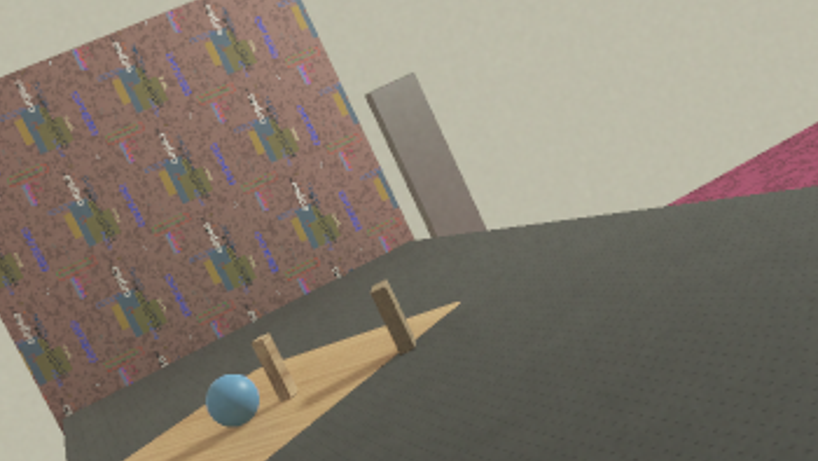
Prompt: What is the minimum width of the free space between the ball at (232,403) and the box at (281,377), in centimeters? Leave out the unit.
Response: 2

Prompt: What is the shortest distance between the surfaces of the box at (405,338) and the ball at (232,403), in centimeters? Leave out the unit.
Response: 16

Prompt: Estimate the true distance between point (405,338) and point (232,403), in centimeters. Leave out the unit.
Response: 19

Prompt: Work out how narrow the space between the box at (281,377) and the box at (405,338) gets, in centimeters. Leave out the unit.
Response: 13

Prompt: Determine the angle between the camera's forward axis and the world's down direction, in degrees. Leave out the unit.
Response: 85

